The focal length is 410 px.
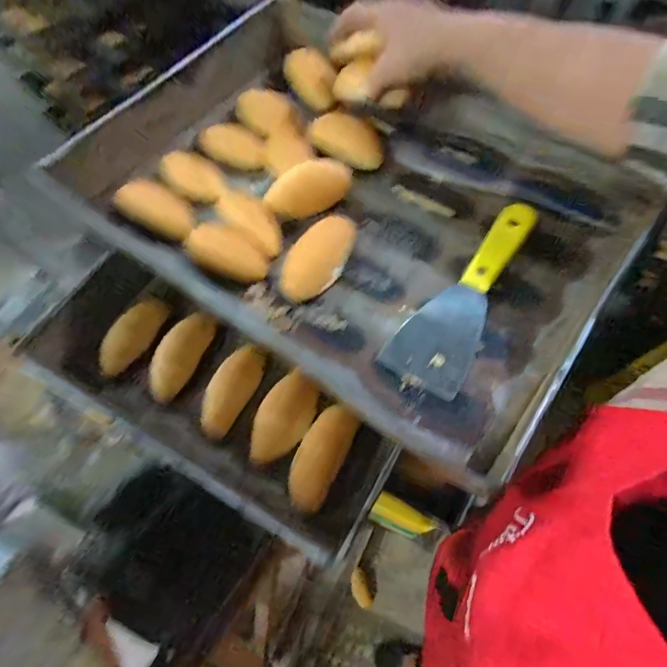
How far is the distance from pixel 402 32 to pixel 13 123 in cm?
180.6

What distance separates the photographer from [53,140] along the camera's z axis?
1726 millimetres

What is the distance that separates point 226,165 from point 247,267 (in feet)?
0.528

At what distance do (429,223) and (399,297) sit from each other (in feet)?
0.299

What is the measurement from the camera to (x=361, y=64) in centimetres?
44.8

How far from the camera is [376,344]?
1.186 feet

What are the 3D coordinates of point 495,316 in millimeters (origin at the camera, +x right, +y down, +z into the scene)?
(144, -15, 351)

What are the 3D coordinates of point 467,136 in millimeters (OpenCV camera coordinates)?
(151, -219, 461)

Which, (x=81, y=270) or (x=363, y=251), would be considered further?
(x=81, y=270)

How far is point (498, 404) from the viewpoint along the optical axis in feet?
1.036

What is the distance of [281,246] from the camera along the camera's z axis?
42.0 centimetres

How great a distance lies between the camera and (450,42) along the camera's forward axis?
1.247 ft

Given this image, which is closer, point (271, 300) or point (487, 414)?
point (487, 414)

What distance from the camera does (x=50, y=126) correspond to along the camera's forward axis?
1.702 metres

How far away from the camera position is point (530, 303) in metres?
0.358

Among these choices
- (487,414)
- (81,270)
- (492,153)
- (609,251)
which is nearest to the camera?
(487,414)

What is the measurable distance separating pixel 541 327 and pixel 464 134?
251mm

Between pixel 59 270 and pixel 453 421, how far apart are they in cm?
176.7

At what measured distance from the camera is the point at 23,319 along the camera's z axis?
157.3 cm

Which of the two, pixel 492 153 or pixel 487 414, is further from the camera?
pixel 492 153

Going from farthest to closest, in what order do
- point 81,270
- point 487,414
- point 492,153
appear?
point 81,270, point 492,153, point 487,414

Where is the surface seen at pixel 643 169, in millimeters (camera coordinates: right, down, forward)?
(244, -128, 311)

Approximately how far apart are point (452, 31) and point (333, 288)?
0.814 ft
